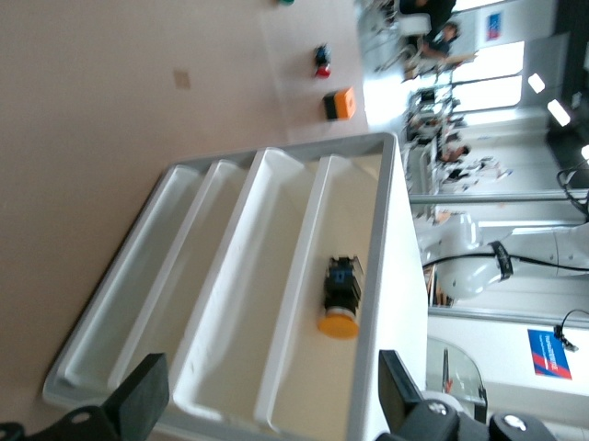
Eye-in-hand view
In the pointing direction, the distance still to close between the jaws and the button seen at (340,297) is 15.4 centimetres.
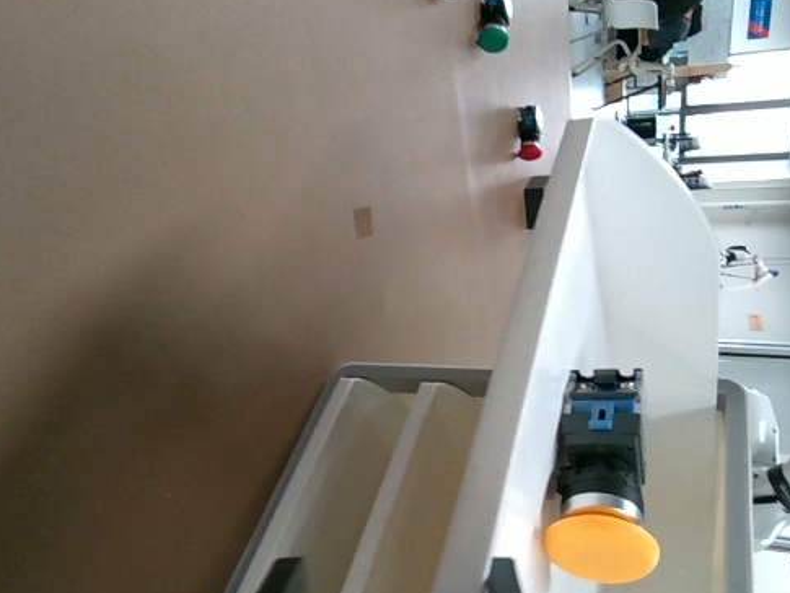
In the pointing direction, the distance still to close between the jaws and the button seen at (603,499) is 6.8 centimetres.
